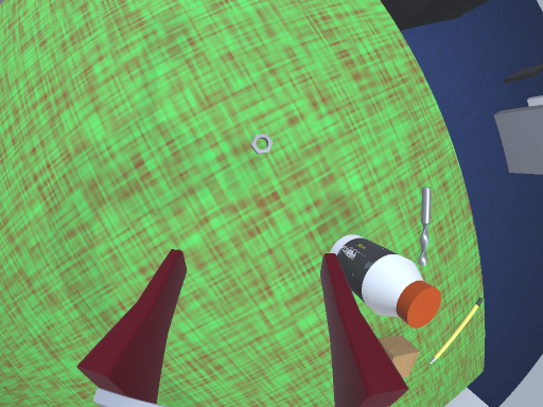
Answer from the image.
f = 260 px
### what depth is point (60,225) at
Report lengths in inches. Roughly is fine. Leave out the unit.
8

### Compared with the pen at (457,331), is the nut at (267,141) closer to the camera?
yep

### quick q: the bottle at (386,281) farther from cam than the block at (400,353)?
nope

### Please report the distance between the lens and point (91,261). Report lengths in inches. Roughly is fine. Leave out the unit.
8

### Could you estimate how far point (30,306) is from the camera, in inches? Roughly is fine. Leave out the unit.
8

